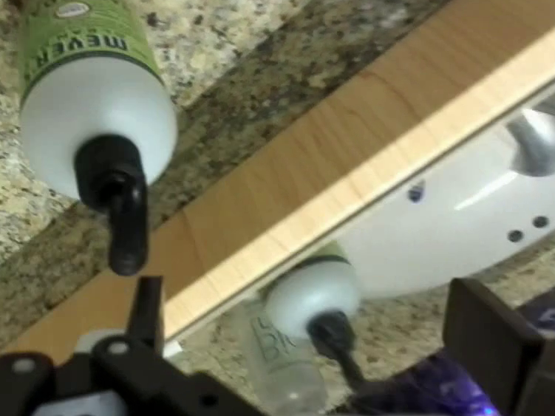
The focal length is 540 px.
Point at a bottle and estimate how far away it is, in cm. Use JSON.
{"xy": [97, 107], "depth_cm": 21.9}
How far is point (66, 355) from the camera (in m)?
0.330
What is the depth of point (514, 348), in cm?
12.8
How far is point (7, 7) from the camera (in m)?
0.286
